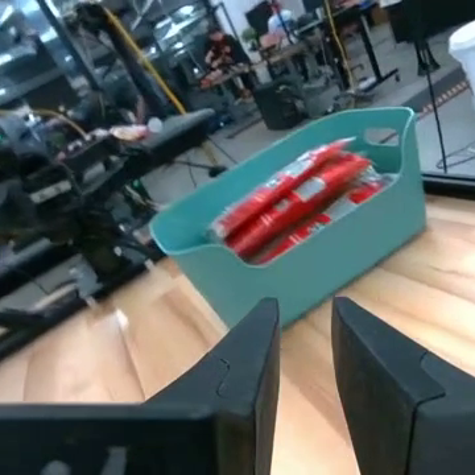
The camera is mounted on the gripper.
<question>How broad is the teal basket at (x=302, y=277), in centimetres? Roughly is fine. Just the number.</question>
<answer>24</answer>
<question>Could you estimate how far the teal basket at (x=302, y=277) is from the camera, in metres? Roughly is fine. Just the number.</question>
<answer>0.39</answer>
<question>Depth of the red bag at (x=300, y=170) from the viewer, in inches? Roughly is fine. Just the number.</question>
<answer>17</answer>
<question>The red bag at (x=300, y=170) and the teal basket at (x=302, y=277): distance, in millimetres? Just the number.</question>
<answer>118</answer>
